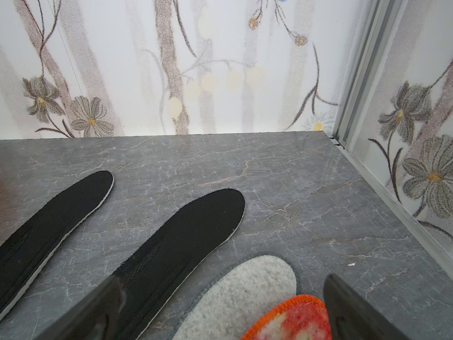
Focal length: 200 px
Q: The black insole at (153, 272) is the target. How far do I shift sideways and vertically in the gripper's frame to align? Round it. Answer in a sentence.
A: It's 7 centimeters left and 9 centimeters down in the gripper's frame.
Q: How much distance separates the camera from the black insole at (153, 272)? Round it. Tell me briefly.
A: Depth: 21 centimeters.
